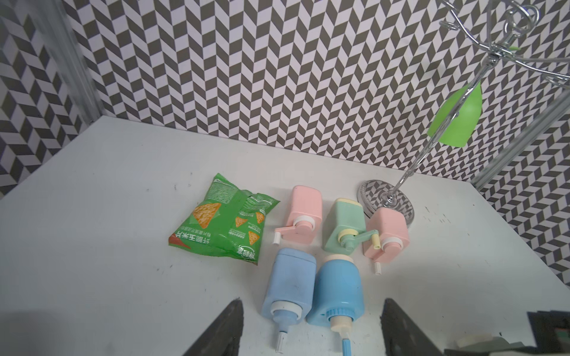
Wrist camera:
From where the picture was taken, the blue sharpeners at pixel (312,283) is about 25cm away.
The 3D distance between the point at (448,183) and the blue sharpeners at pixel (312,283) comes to 71cm.
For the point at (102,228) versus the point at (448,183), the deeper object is the point at (448,183).
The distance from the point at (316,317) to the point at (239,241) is 15cm.
